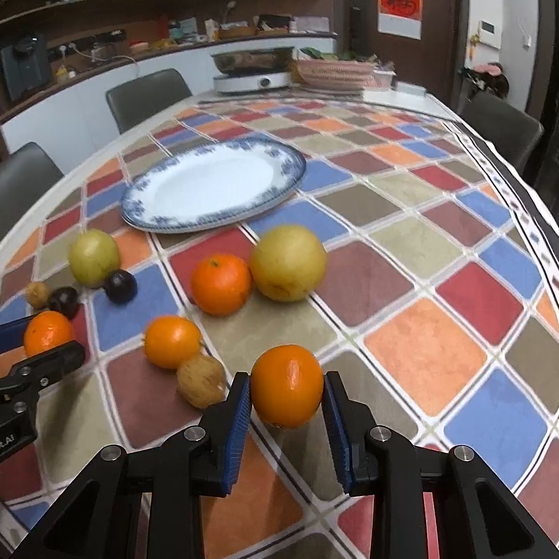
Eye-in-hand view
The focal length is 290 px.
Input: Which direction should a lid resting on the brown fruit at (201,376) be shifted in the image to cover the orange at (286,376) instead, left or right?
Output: Right.
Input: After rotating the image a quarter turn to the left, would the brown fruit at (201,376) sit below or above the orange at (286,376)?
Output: Below.
